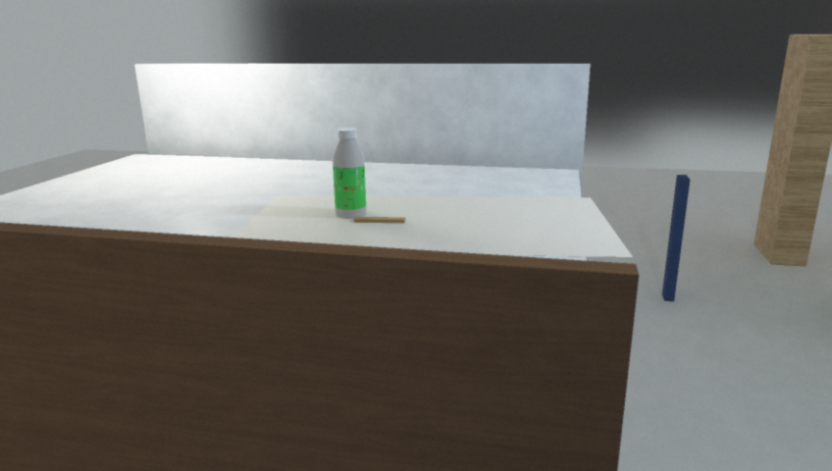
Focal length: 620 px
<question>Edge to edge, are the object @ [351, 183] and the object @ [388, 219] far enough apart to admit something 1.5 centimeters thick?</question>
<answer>nope</answer>
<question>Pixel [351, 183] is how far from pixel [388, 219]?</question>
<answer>~8.4 centimeters</answer>
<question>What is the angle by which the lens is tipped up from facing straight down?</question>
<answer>~71°</answer>
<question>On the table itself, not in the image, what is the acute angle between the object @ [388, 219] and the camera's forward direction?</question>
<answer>~84°</answer>
